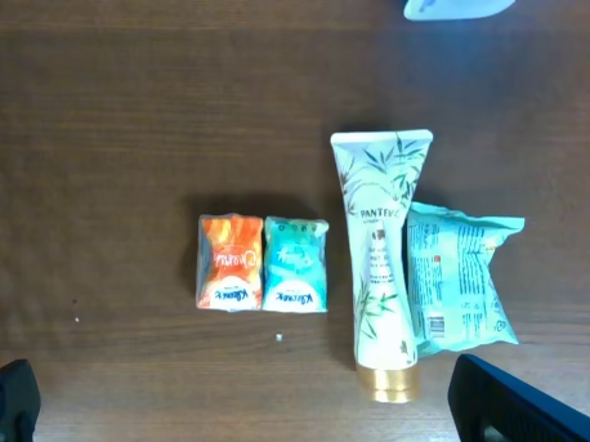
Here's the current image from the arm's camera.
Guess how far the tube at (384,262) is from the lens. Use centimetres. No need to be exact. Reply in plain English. The camera is separated from the tube at (384,262) by 31 centimetres.
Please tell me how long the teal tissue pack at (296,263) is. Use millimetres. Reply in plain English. The object referred to as the teal tissue pack at (296,263) is roughly 73 millimetres long.
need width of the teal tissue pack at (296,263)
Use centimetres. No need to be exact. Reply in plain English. From the image, the width of the teal tissue pack at (296,263) is estimated at 5 centimetres.
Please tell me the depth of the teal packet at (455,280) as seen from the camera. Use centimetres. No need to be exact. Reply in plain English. The teal packet at (455,280) sits 33 centimetres from the camera.
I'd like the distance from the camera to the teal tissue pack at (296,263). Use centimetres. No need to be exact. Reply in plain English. Seen from the camera, the teal tissue pack at (296,263) lies at a depth of 32 centimetres.
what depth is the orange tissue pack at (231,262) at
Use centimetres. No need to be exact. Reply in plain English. Measured from the camera, the orange tissue pack at (231,262) is 33 centimetres away.
